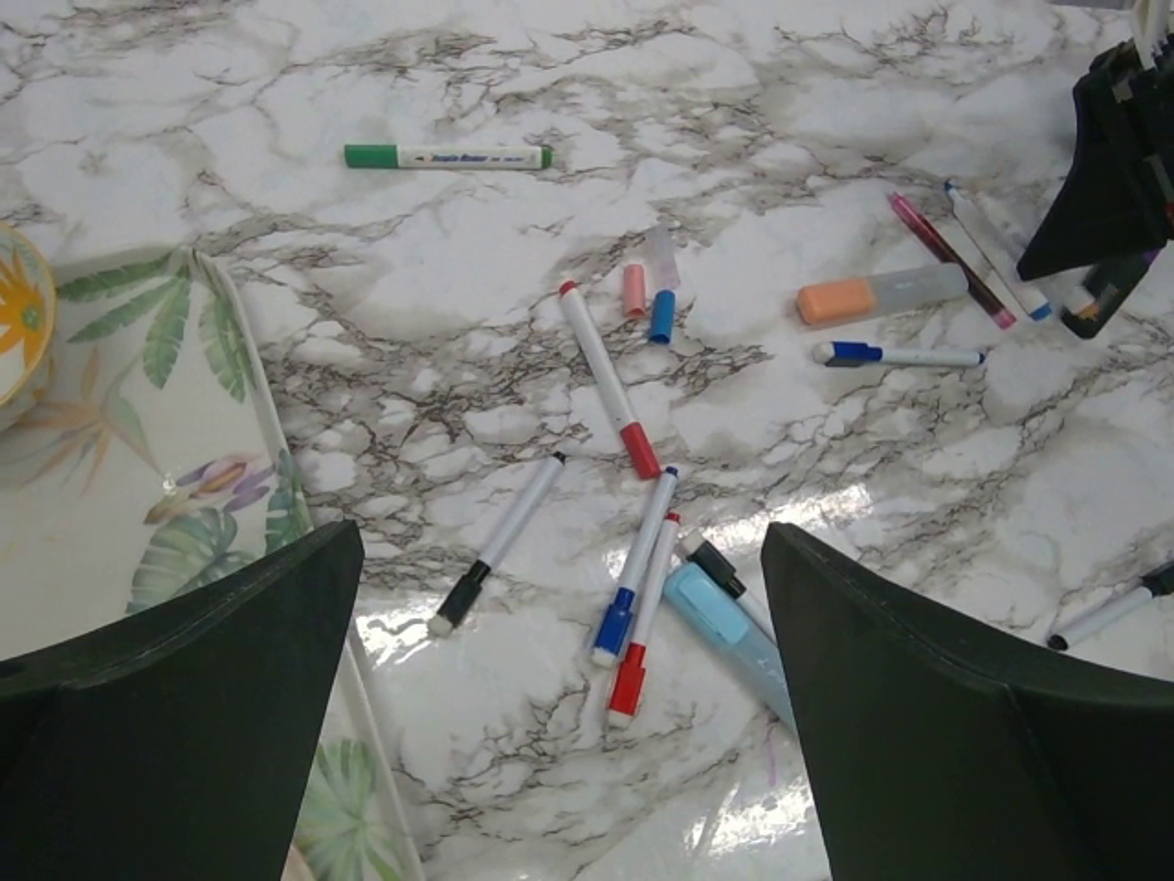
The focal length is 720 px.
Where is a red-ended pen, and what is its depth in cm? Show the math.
Pixel: (903, 206)
Edges: (890, 195), (1010, 324)
Size in pixels = √((1010 - 890)² + (324 - 195)²) = 176 px
Actual size ≈ 11.5 cm
Depth = focal length · actual size / size in pixels = 720 · 11.5 / 176 = 47.0 cm
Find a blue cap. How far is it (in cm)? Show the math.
Pixel: (617, 619)
Edges: (606, 650), (628, 590)
Size in pixels = √((628 - 606)² + (650 - 590)²) = 64 px
Actual size ≈ 3.2 cm
Depth = focal length · actual size / size in pixels = 720 · 3.2 / 64 = 36.0 cm
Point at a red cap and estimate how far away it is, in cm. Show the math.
Pixel: (633, 435)
Edges: (629, 427), (653, 478)
Size in pixels = √((653 - 629)² + (478 - 427)²) = 56 px
Actual size ≈ 3.1 cm
Depth = focal length · actual size / size in pixels = 720 · 3.1 / 56 = 39.9 cm
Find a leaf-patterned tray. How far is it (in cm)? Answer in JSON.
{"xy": [149, 476], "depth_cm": 35.0}
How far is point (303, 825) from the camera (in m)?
0.315
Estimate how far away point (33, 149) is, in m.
0.400
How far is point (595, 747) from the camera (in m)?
0.349
